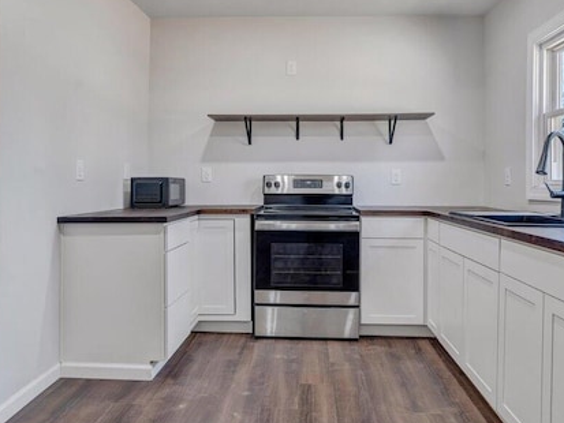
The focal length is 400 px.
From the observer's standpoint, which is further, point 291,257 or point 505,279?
point 291,257

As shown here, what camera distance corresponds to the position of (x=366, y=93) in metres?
3.17

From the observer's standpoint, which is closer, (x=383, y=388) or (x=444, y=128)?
(x=383, y=388)

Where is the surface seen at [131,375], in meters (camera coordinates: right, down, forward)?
(-0.81, 0.88, 2.26)

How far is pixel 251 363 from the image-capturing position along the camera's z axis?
2.43 meters

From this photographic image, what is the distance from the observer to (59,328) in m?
2.25

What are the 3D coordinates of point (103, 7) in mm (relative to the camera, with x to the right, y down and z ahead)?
(-1151, -1322, 2538)

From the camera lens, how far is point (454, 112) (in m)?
3.13

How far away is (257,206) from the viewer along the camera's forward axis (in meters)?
3.07

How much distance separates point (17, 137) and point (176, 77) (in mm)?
1646

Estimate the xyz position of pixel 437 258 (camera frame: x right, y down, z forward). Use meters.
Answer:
(0.98, 0.29, 2.50)

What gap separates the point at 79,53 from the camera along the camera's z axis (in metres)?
2.32

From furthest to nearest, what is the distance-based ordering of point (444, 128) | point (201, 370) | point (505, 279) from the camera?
1. point (444, 128)
2. point (201, 370)
3. point (505, 279)

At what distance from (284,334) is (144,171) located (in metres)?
1.69

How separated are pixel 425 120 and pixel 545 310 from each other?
2.12 m

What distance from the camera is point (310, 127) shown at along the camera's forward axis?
10.6ft

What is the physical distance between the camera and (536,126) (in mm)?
2403

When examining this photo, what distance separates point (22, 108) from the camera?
1880 mm

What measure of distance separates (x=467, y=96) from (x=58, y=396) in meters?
3.35

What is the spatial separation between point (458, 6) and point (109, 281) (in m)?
3.03

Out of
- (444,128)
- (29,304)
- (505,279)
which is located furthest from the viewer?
(444,128)

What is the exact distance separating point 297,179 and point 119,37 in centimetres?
163

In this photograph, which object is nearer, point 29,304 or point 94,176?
point 29,304
